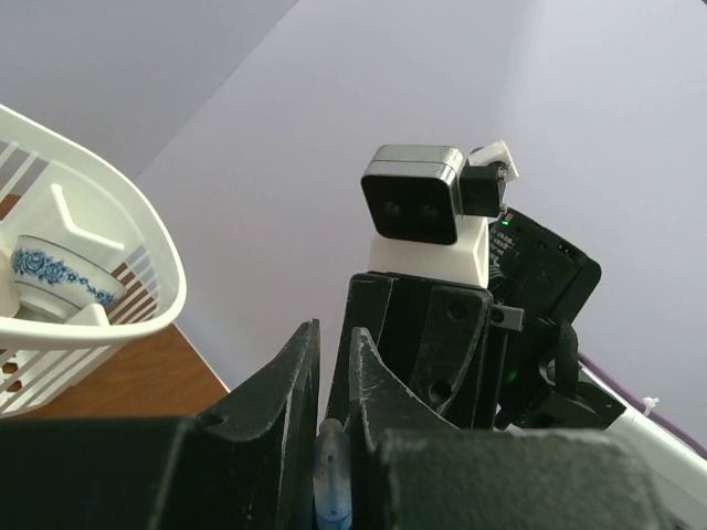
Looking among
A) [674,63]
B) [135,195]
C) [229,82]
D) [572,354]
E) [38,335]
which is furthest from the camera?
[229,82]

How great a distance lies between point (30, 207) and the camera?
531 mm

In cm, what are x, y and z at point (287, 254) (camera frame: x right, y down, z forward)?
(-12.8, -2.5, 75.6)

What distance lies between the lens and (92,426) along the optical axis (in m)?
0.033

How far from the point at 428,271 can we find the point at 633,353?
58.9 centimetres

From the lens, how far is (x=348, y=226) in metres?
0.734

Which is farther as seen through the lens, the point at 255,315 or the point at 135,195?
the point at 255,315

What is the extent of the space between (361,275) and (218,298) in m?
0.641

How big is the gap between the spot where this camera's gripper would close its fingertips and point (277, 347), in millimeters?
637

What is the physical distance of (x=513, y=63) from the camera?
675mm

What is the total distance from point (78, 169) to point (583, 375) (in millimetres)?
615

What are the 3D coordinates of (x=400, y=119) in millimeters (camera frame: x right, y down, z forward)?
(66, -247, 713)

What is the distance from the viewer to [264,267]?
2.508 feet

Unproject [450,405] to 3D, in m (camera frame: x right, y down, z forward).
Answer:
(0.035, 0.054, 0.170)

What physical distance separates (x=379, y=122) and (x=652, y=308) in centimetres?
51.1

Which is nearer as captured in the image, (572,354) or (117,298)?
(572,354)

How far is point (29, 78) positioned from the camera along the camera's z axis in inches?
20.86

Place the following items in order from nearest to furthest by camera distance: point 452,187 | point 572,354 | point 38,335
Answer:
point 452,187
point 572,354
point 38,335

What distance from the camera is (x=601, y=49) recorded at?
2.124 feet

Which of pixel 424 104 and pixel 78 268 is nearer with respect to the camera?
pixel 78 268

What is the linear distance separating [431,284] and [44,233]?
52.3 centimetres

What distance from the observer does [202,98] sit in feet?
2.530

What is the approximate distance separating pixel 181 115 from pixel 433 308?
29.40 inches

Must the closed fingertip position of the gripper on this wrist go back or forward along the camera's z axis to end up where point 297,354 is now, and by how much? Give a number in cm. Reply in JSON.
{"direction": "back", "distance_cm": 3.3}

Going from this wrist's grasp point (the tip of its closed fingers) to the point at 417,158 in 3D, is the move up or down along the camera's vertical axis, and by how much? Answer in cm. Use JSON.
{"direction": "up", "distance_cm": 7.2}

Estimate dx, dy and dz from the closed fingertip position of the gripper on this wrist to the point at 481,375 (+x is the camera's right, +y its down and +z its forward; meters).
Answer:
(0.058, 0.020, 0.031)

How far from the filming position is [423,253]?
0.204 m
